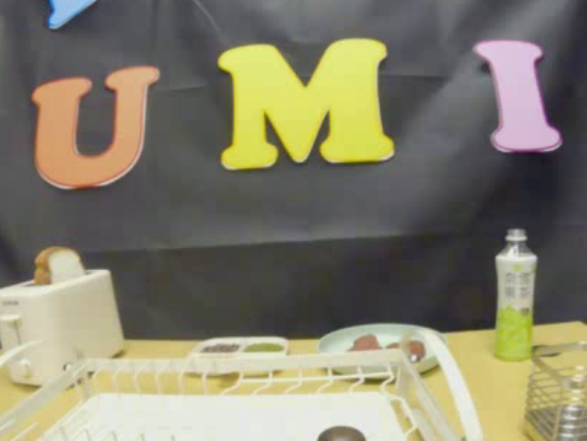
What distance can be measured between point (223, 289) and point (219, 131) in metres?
0.370

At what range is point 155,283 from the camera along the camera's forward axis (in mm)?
932

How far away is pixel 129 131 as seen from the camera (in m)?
0.941

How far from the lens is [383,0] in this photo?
941 millimetres

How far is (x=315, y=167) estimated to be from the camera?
0.938m

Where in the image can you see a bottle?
(515, 298)

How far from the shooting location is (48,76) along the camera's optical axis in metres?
0.940

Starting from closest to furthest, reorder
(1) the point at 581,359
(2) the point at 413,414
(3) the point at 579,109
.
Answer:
(2) the point at 413,414 < (1) the point at 581,359 < (3) the point at 579,109

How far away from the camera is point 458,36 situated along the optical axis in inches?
36.56

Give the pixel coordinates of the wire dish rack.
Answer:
(215, 434)

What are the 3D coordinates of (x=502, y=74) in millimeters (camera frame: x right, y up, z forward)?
(442, 380, 906)

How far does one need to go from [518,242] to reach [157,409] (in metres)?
0.555

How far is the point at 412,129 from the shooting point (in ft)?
3.045

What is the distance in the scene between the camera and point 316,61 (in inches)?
37.21

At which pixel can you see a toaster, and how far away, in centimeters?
(57, 318), 56.3 centimeters

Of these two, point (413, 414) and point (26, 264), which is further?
point (26, 264)

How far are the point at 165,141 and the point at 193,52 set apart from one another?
0.235 m

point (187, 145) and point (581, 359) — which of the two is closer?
point (581, 359)

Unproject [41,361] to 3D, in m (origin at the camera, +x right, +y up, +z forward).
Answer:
(-0.351, -0.206, 0.542)

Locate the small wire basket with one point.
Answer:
(576, 402)

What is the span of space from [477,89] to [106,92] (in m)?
0.801
